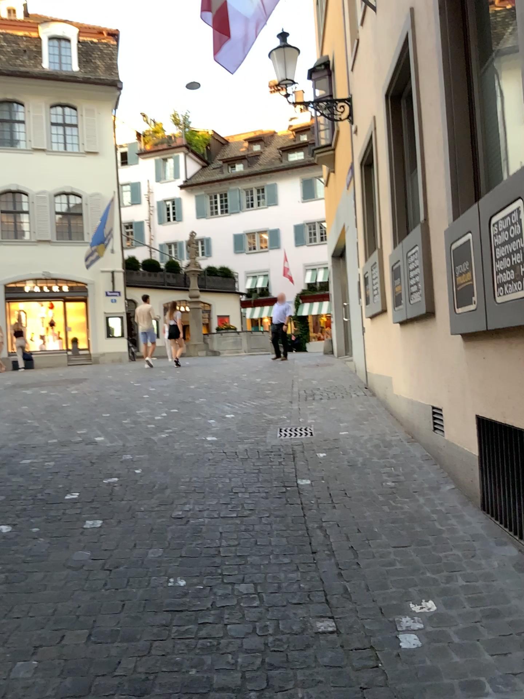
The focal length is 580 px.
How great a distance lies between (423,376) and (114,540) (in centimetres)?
280

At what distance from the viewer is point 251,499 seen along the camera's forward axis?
13.1ft

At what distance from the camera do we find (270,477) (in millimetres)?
4477

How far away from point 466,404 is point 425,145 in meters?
1.82

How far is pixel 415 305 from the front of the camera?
486 centimetres

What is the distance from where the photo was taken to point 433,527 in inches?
133

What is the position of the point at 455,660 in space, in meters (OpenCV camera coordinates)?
(0.72, 1.18, 2.17)

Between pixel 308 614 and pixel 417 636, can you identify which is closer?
pixel 417 636

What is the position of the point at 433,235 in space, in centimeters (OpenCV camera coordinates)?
(122, -75, 410)

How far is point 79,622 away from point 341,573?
1.24m

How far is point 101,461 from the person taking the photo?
4902 mm

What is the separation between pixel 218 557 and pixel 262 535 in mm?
371

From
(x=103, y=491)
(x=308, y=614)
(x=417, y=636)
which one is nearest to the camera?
(x=417, y=636)

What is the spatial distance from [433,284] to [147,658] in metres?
3.06

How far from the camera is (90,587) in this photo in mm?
2805

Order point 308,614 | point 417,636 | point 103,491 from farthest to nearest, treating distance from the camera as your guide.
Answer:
point 103,491 > point 308,614 > point 417,636

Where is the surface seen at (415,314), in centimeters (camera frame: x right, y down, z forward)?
(129, -23, 488)

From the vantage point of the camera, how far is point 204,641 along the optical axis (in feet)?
7.73

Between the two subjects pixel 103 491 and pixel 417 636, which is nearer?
pixel 417 636

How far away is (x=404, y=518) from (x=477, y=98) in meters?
2.69

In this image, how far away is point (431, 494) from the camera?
392cm

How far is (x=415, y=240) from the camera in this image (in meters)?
4.82
